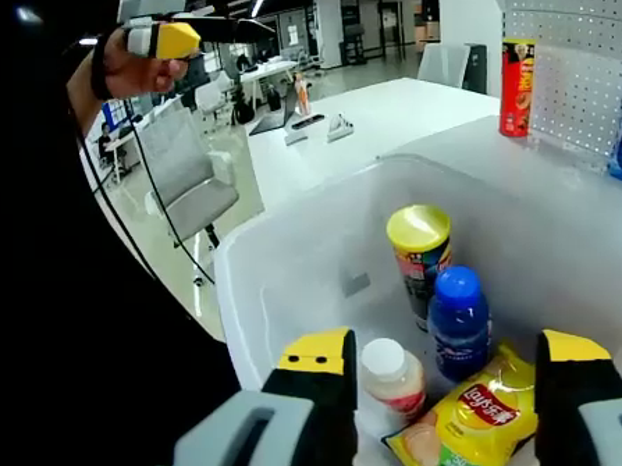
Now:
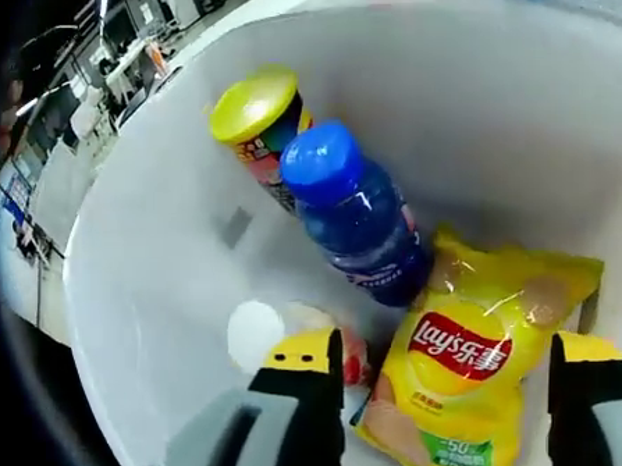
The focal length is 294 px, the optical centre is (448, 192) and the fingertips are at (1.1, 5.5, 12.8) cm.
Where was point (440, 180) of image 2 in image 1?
[515, 311]
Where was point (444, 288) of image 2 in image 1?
[493, 374]
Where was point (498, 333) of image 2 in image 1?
[514, 405]
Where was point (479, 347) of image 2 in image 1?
[499, 409]
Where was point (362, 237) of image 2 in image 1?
[460, 329]
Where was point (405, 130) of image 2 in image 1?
[505, 271]
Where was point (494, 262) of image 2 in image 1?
[529, 369]
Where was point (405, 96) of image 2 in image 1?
[511, 255]
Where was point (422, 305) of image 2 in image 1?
[476, 379]
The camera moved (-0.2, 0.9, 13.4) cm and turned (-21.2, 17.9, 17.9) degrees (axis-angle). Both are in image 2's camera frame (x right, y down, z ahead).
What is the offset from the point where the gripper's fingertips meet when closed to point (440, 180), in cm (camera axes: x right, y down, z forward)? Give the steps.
In image 1: (515, 311)
Lens distortion: small
With the camera's turn undone = (515, 311) rotated by (21.2, -17.9, -17.9) degrees = (435, 186)
Shift in y = 186 - 180 = 6 px, too small to triangulate
Estimated depth: about 23.9 cm
Right of the camera = (x - centre x) * depth / focal length = (440 - 448) * 23.9 / 294 = -0.7 cm
Down from the camera = (y - centre y) * depth / focal length = (180 - 192) * 23.9 / 294 = -1.0 cm
From the fingertips = (right, down, depth) - fingertips = (-0.7, -1.0, 23.9) - (1.1, 5.5, 12.8) = (-1.8, -6.5, 11.1) cm
Would closing now pinch that exact spot? no
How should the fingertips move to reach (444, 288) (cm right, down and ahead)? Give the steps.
In image 1: (493, 374)
Lens distortion: too large to triangulate
Estimated depth: about 18.5 cm
Right of the camera: about -0.2 cm
Down from the camera: about 6.3 cm
From the fingertips = (right, down, depth) - fingertips = (-0.2, 6.3, 18.5) - (1.1, 5.5, 12.8) = (-1.3, 0.8, 5.7) cm
Would closing now pinch that exact spot? no
